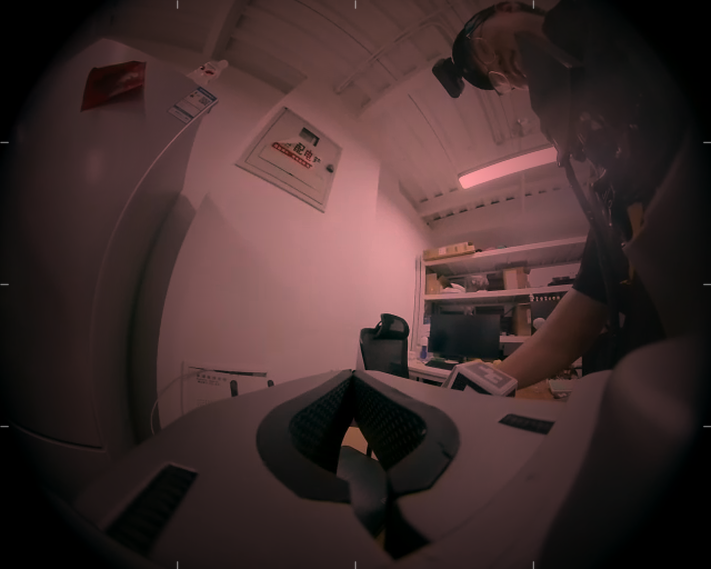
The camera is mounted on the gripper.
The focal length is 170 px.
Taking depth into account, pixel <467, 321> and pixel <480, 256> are seventy-four centimetres apart.
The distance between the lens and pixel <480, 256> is one hundred forty-eight centimetres.
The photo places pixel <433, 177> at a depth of one hundred seventy-eight centimetres.
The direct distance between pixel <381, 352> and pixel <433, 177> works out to two hundred thirteen centimetres.
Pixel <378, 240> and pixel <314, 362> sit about one hundred fifteen centimetres from each other.
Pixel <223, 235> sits fifty centimetres from the camera.
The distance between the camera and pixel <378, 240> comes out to one hundred forty-eight centimetres.
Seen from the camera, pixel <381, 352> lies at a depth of one hundred one centimetres.
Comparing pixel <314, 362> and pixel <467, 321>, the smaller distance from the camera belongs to pixel <314, 362>.
